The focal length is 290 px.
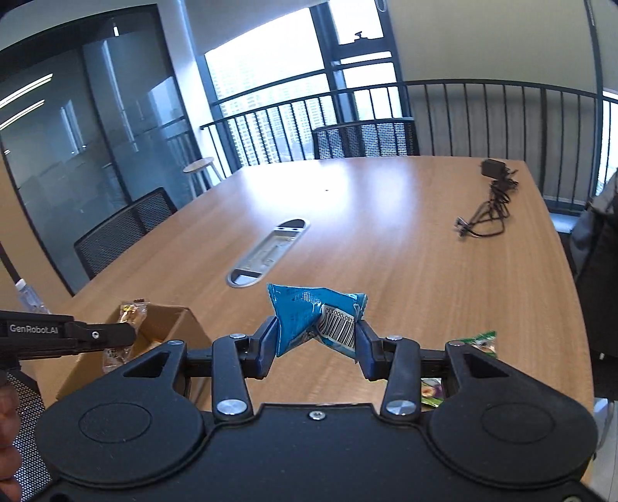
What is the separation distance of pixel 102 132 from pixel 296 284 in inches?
83.89

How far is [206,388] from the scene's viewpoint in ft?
1.136

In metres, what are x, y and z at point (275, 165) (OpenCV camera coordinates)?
(-0.179, -0.389, 1.183)

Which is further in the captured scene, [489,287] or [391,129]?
[391,129]

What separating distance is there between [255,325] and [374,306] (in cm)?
18.2

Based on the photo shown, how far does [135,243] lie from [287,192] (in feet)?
1.861

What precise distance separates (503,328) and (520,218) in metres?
0.307

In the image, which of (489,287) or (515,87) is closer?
(489,287)

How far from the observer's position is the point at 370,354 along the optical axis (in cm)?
9.8

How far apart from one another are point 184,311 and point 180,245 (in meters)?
0.486

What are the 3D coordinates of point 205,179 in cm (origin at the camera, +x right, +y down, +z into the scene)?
(-95.3, -65.7, 228.0)

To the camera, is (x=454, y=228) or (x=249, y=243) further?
(x=249, y=243)

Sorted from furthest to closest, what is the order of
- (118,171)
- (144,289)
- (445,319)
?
(118,171), (144,289), (445,319)

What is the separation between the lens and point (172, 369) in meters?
0.070

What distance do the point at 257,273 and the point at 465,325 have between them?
1.241 feet

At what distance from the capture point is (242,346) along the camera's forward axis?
10.0cm

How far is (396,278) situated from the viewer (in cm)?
44.9

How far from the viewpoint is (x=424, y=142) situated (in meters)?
1.573

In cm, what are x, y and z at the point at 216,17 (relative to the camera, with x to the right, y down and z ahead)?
(-83.0, -197.4, 167.3)

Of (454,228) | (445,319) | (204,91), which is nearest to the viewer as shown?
(445,319)

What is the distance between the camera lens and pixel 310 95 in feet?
5.640

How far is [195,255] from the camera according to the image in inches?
26.73

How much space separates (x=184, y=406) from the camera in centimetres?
5.3
